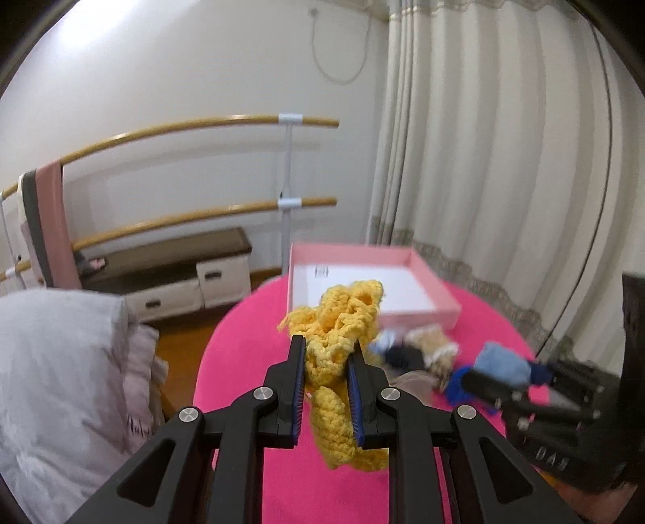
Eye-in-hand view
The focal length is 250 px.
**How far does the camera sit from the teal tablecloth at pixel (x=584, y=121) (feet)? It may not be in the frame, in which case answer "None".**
None

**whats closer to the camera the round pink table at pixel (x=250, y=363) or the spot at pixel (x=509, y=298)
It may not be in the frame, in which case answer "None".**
The round pink table at pixel (x=250, y=363).

